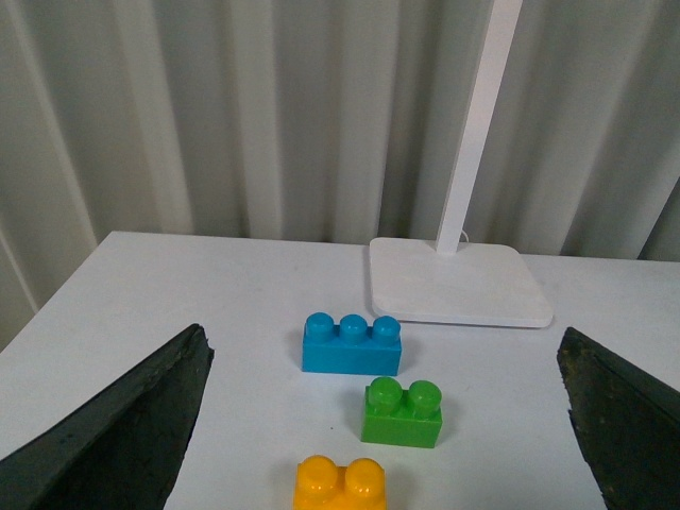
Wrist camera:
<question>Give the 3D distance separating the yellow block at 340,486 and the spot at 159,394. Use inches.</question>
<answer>The distance is about 9.8 in.</answer>
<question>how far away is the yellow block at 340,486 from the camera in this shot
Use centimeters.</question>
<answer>About 28.6 cm.</answer>
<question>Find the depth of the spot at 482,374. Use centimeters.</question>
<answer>44.2 cm.</answer>
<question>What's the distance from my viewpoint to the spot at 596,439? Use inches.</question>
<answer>The depth is 3.4 in.</answer>
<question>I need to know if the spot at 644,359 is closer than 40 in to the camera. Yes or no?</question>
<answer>Yes.</answer>
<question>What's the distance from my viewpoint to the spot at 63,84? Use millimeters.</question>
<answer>570 mm or so.</answer>
